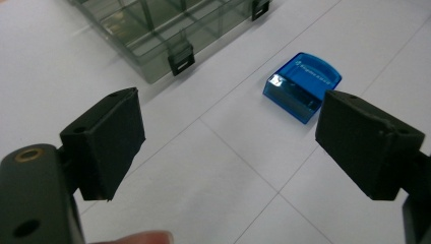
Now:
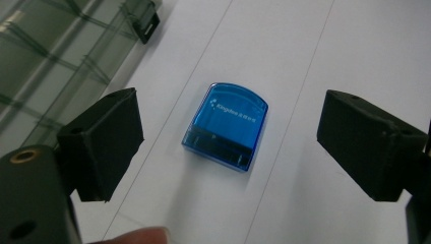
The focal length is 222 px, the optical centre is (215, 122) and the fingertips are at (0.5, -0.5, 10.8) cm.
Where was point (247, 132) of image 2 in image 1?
[320, 90]
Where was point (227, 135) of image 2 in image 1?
[303, 86]
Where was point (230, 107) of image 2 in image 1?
[310, 69]
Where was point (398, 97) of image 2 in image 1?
out of view
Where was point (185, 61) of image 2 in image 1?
[279, 40]
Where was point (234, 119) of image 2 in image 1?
[312, 78]
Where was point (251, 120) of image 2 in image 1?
[326, 82]
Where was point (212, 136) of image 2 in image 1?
[291, 84]
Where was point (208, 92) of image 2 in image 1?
[294, 57]
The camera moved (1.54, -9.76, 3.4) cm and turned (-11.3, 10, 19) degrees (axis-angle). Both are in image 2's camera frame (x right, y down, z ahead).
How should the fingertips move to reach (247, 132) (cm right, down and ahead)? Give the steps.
In image 1: (320, 90)
Lens distortion: small
Corrected for the turn = (320, 90) rotated by (11.3, -10, -19) degrees = (258, 21)
Parallax in y = 21 − 132 = -111 px
Pixels from centre = 21 − 122 = -101 px
Depth = (focal length × move down − pixels from centre × move ahead) / parallax = (222 × (-9.76) − (-101) × 3.4) / (-111) = (-2166.72 − (-343.4)) / (-111) = -1823.32 / (-111) = 16.4 cm
Right of the camera = (x − centre x) × depth / focal length = (247 − 215) × 16.4 / 222 = 2.4 cm
Down from the camera = (y − centre y) × depth / focal length = (132 − 122) × 16.4 / 222 = 0.7 cm
From the fingertips = (right, down, depth) − fingertips = (2.4, 0.7, 16.4) − (0.5, -0.5, 10.8) = (1.9, 1.2, 5.6) cm
Between the fingers? no
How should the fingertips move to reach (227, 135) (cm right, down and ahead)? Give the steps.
In image 1: (303, 86)
Lens distortion: small
Corrected for the turn = (303, 86) rotated by (11.3, -10, -19) degrees = (242, 21)
Parallax in y = 21 − 135 = -114 px
Pixels from centre = 21 − 122 = -101 px
Depth = (focal length × move down − pixels from centre × move ahead) / parallax = (222 × (-9.76) − (-101) × 3.4) / (-114) = (-2166.72 − (-343.4)) / (-114) = -1823.32 / (-114) = 16.0 cm
Right of the camera = (x − centre x) × depth / focal length = (227 − 215) × 16.0 / 222 = 0.9 cm
Down from the camera = (y − centre y) × depth / focal length = (135 − 122) × 16.0 / 222 = 0.9 cm
From the fingertips = (right, down, depth) − fingertips = (0.9, 0.9, 16.0) − (0.5, -0.5, 10.8) = (0.4, 1.4, 5.2) cm
Between the fingers? no
